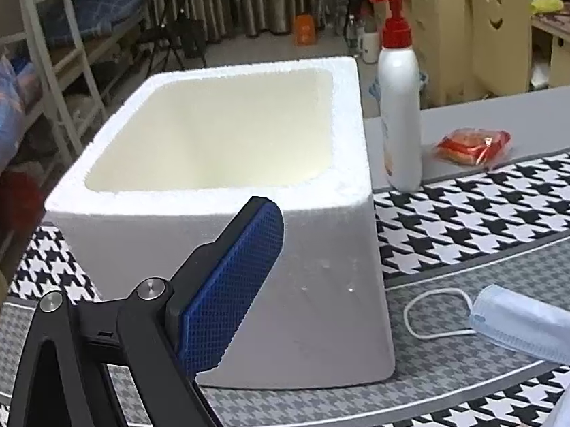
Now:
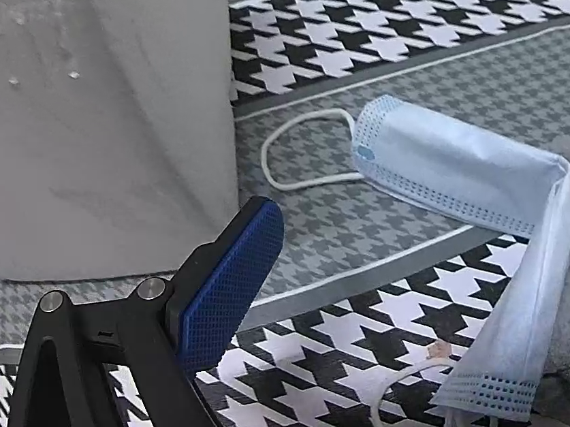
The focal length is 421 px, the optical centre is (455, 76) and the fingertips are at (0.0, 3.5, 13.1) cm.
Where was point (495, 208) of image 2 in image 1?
[558, 350]
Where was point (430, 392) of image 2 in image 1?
out of view
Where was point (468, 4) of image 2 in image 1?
[540, 206]
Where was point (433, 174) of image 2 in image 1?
[522, 331]
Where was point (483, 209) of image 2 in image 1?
[551, 351]
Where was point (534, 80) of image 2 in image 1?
out of view
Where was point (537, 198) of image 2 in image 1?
out of view
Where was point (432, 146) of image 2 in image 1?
[523, 316]
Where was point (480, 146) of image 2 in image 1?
[551, 315]
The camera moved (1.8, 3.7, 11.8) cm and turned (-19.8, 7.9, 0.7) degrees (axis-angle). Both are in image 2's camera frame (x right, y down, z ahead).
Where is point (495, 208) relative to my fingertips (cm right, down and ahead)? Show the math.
Same point in image 1: (558, 350)
Lens distortion: too large to triangulate
Depth ≈ 16.0 cm
Right of the camera ≈ 1.6 cm
Down from the camera ≈ 5.2 cm
Offset = (right, down, depth) - fingertips = (1.6, 5.2, 16.0) - (0.0, 3.5, 13.1) = (1.6, 1.7, 2.9) cm
If I closed now, would that point be between the fingertips? no
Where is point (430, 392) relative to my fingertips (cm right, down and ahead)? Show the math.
Same point in image 1: out of view, so can't triangulate
Depth ≈ 11.6 cm
Right of the camera ≈ -0.9 cm
Down from the camera ≈ 11.0 cm
Offset = (right, down, depth) - fingertips = (-0.9, 11.0, 11.6) - (0.0, 3.5, 13.1) = (-0.9, 7.5, -1.5) cm
If I closed now, would that point be between the fingertips? no
